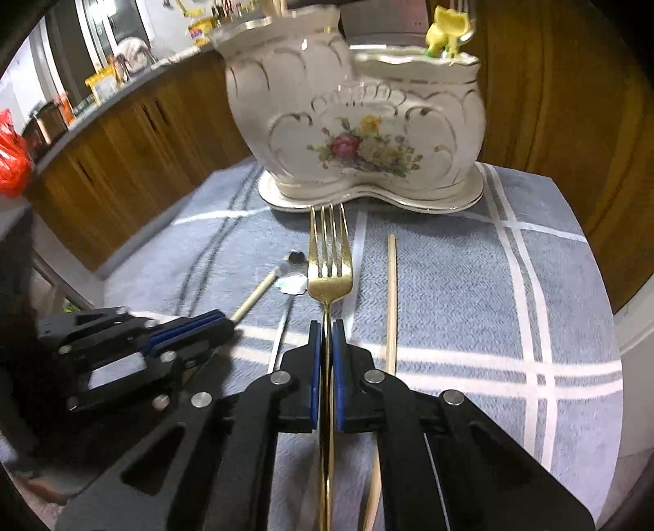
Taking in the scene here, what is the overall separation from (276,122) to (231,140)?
48.23 inches

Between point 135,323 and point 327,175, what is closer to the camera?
point 135,323

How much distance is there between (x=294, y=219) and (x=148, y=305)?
150mm

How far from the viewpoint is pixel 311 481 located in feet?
0.299

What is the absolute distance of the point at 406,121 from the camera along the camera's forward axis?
11.2 cm

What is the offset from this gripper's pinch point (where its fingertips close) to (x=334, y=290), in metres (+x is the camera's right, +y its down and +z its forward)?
(0.005, -0.024, 0.011)

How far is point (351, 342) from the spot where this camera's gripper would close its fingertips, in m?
0.016

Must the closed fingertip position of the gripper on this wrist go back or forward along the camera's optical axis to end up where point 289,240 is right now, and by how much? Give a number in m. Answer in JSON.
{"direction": "forward", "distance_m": 0.063}

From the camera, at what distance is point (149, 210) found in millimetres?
1044

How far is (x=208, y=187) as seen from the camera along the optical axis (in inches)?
10.91

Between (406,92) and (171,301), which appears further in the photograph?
(171,301)

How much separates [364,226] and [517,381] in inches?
5.85

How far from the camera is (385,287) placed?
0.499 feet

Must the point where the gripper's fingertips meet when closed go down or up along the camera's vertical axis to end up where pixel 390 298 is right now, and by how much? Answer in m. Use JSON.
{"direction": "up", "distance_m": 0.019}

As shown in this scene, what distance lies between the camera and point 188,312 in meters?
0.169

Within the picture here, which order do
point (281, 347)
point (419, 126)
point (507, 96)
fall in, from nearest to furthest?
point (419, 126) → point (281, 347) → point (507, 96)

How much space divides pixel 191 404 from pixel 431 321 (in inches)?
4.89

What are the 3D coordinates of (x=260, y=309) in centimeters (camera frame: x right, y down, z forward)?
(-4.2, 2.6, 15.9)

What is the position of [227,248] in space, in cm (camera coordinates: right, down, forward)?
(-8.1, -1.7, 20.0)

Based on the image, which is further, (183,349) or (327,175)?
(327,175)

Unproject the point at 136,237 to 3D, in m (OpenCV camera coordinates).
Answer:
(-1.011, -0.168, 1.076)

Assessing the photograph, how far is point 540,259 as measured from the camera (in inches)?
5.33

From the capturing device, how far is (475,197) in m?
0.153

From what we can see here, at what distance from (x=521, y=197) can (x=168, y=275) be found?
0.329 meters

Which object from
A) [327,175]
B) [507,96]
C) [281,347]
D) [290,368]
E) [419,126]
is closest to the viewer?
[290,368]

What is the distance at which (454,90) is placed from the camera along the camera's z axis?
95 millimetres

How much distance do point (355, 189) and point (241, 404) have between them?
0.156 m
